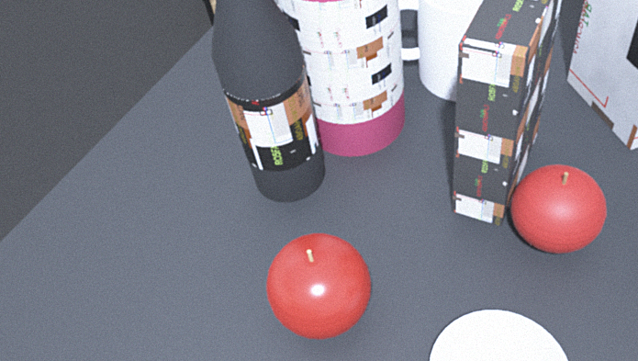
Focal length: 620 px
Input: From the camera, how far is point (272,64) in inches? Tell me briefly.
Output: It's about 15.8 in away.
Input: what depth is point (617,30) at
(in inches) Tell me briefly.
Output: That's 18.0 in.
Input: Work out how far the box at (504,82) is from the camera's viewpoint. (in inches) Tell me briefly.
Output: 14.1 in or so.
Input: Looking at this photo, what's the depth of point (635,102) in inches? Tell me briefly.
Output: Its depth is about 18.3 in.
